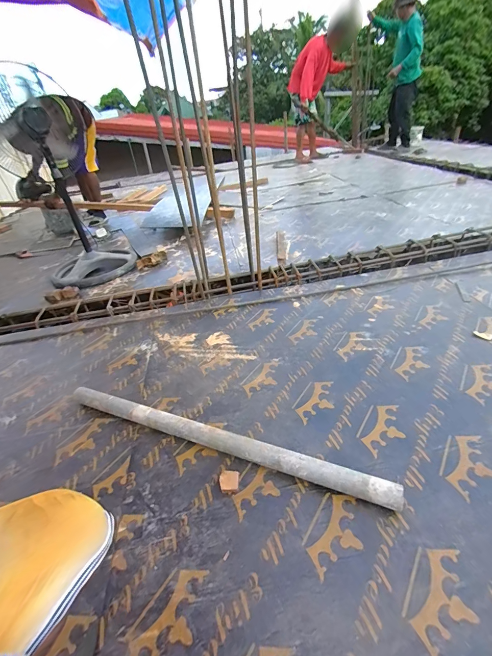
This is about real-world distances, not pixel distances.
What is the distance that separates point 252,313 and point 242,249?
66.6 cm

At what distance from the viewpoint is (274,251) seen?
1.71 m

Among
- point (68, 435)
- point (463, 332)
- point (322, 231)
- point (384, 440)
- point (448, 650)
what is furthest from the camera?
point (322, 231)

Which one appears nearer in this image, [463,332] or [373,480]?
[373,480]

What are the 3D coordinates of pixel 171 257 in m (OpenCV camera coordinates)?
(-0.430, -0.407, 1.790)

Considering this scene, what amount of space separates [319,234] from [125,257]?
113.0cm

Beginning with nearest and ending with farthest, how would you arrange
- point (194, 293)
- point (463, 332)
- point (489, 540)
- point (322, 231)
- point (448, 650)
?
point (448, 650)
point (489, 540)
point (463, 332)
point (194, 293)
point (322, 231)

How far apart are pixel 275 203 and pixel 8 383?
2.11m

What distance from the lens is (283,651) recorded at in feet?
1.57

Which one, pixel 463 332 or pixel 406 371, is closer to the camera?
pixel 406 371

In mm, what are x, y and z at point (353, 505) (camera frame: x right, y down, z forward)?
(219, 360, 632)

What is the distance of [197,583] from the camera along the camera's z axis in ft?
1.84

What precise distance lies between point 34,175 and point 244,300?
1972 millimetres

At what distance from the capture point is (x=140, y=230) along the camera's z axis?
7.172 ft

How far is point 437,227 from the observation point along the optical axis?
1.71 meters

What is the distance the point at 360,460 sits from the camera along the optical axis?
70.2 cm

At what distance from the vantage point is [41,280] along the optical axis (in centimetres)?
171.9

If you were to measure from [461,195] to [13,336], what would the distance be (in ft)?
8.79

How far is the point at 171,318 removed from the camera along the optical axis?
4.138ft

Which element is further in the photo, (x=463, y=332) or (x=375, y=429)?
(x=463, y=332)

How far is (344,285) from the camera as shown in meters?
1.32

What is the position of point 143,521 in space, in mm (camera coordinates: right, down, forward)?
(-218, 409, 658)

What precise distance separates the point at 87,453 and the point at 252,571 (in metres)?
0.50
